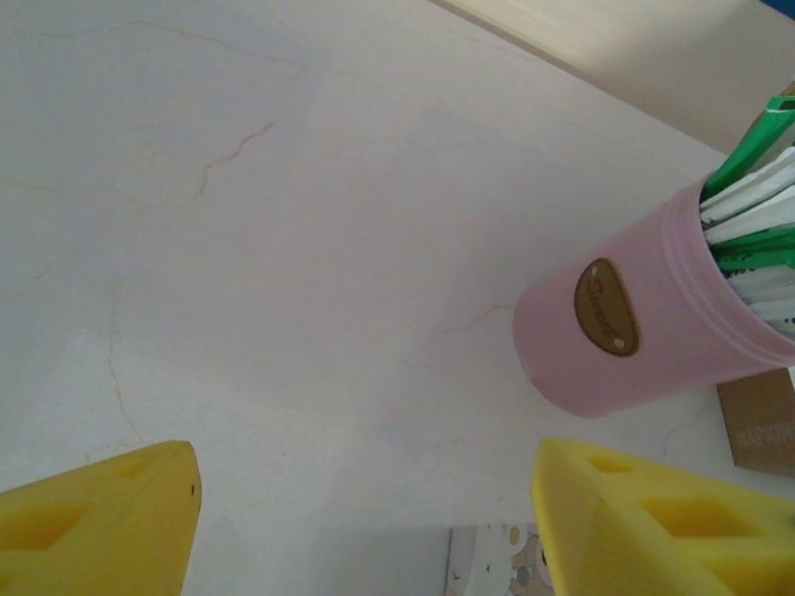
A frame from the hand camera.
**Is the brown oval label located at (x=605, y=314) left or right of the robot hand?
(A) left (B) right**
B

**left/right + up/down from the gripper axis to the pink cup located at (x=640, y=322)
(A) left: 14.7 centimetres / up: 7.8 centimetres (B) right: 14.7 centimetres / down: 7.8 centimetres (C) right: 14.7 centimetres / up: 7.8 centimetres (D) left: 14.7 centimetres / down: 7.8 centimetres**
B

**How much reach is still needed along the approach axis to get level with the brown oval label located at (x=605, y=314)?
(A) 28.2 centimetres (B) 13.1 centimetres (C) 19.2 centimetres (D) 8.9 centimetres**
C

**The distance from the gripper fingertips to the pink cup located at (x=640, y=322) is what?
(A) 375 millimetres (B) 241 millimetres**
B

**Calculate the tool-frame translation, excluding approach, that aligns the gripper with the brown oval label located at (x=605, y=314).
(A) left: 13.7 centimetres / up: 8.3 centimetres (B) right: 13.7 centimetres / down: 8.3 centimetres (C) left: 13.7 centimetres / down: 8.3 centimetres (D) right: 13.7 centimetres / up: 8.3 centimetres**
B

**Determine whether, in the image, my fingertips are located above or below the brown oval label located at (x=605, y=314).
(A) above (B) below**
B

